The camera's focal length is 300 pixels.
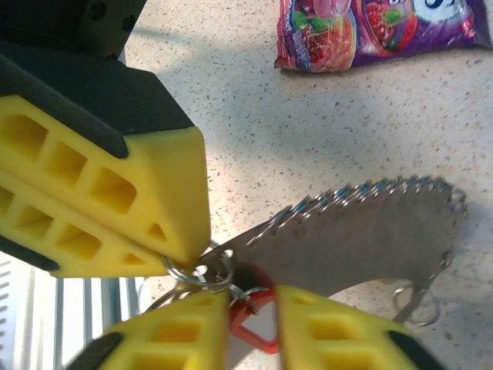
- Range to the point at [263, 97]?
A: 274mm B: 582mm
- A: 274mm
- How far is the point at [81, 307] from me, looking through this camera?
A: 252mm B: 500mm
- A: 252mm
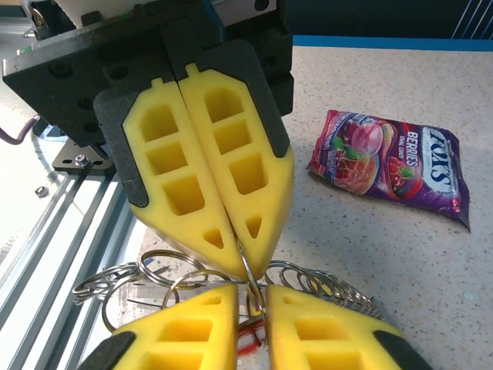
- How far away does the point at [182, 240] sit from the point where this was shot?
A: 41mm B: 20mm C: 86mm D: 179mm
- C: 86mm
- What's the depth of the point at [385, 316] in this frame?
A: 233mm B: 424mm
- A: 233mm
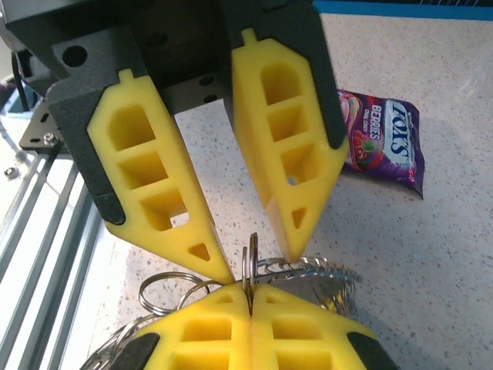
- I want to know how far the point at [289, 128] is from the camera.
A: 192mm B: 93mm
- B: 93mm
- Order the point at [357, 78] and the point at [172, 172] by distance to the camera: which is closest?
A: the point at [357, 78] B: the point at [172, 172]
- B: the point at [172, 172]
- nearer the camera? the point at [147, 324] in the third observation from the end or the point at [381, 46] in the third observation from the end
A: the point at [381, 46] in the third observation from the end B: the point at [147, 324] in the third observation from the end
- B: the point at [147, 324] in the third observation from the end
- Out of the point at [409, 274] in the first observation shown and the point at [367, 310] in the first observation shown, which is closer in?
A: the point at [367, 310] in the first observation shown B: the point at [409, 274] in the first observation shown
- B: the point at [409, 274] in the first observation shown
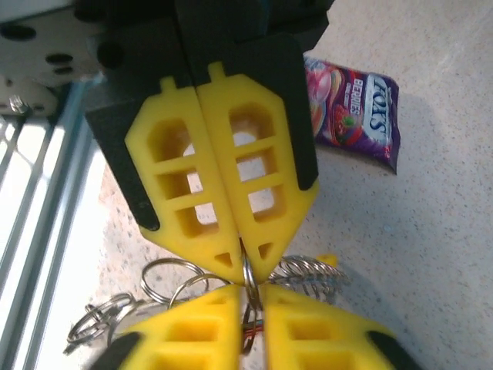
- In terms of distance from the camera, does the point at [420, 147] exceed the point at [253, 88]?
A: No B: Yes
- B: Yes
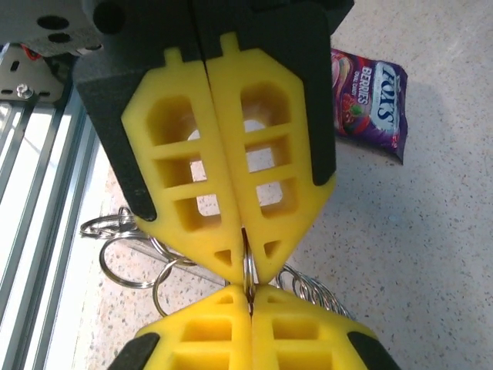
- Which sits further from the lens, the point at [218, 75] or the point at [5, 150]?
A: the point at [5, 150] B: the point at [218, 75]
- A: the point at [5, 150]
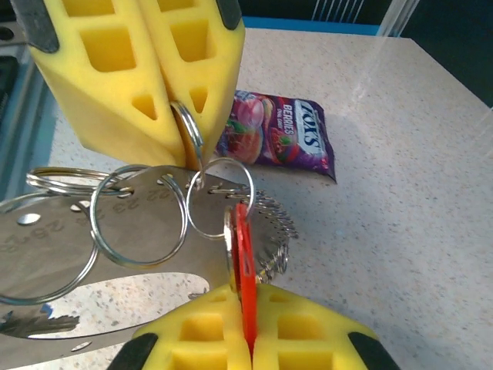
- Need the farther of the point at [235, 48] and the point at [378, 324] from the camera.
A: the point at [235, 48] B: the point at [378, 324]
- B: the point at [378, 324]
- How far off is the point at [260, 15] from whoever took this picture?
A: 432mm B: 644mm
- B: 644mm
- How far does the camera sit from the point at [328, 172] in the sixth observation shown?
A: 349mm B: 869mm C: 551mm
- A: 349mm
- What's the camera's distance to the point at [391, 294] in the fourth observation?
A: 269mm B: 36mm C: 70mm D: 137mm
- A: 269mm
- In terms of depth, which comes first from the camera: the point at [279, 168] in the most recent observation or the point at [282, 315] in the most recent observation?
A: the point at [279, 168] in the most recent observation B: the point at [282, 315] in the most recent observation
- B: the point at [282, 315] in the most recent observation
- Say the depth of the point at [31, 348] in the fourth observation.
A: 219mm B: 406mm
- A: 219mm
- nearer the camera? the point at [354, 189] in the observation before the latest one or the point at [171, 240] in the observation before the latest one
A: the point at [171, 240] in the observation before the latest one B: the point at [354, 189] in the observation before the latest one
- A: the point at [171, 240] in the observation before the latest one
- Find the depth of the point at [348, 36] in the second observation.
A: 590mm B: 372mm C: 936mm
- A: 590mm
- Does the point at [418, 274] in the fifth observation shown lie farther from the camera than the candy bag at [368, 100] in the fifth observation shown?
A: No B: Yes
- A: No
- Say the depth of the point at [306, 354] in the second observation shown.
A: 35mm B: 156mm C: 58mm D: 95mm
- C: 58mm
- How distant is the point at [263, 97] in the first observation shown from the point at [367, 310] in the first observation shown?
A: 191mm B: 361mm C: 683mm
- A: 191mm
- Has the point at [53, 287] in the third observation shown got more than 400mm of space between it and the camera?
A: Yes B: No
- B: No
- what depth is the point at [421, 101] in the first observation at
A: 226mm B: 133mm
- A: 226mm
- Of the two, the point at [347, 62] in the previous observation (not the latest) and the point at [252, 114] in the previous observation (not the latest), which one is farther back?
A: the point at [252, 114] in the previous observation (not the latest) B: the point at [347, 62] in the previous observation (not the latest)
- B: the point at [347, 62] in the previous observation (not the latest)
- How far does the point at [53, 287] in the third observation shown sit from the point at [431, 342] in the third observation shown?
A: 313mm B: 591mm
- A: 313mm
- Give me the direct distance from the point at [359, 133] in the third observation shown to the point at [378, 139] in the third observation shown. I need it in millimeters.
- 21mm
